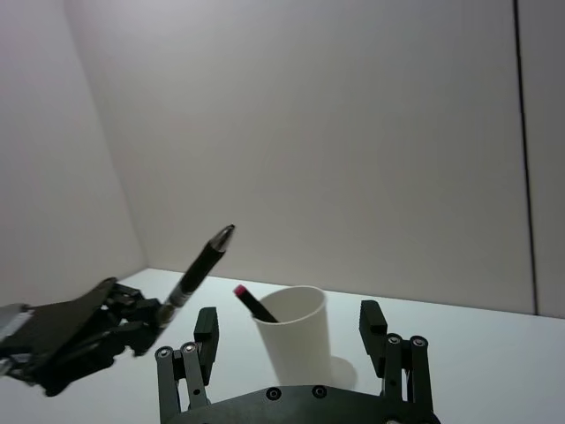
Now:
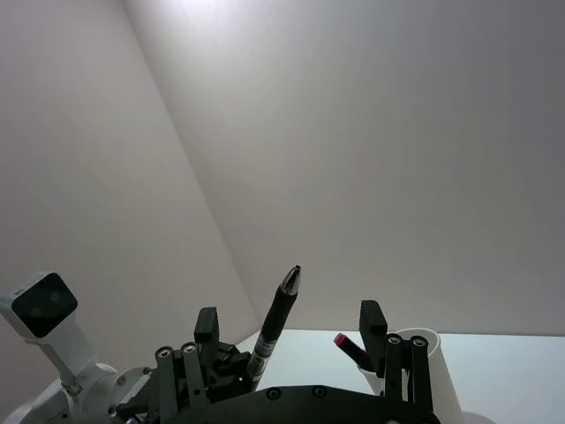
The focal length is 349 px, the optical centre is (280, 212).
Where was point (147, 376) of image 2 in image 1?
[27, 315]
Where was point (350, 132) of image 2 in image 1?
[276, 88]
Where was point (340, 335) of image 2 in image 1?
[240, 286]
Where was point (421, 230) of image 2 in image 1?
[323, 196]
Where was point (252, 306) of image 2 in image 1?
[141, 244]
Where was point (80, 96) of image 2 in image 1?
out of view
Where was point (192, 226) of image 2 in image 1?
[84, 150]
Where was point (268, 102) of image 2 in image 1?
[195, 32]
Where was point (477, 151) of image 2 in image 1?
[386, 134]
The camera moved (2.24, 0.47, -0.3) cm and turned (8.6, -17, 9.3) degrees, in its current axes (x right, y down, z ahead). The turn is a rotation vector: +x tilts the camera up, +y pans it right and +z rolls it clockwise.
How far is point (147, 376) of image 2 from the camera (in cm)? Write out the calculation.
Match in image 1: (27, 315)
Lens distortion: small
Corrected for the turn = (27, 315) rotated by (-8.6, 17, -9.3) degrees = (171, 384)
Disparity in x = 171 - 147 = 24 px
Pixels from centre = 171 - 280 = -109 px
Depth = (focal length * move right - pixels from centre * move ahead) / disparity = (349 * 2.24 - (-109) * (-0.3)) / 24 = (781.76 - 32.7) / 24 = 749.06 / 24 = 31.2 cm
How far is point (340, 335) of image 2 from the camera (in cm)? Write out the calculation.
Match in image 1: (240, 286)
Lens distortion: small
Corrected for the turn = (240, 286) rotated by (-8.6, 17, -9.3) degrees = (363, 342)
Disparity in x = 363 - 340 = 23 px
Pixels from centre = 363 - 280 = 83 px
Depth = (focal length * move right - pixels from centre * move ahead) / disparity = (349 * 2.24 - 83 * (-0.3)) / 23 = (781.76 - (-24.9)) / 23 = 806.66 / 23 = 35.1 cm
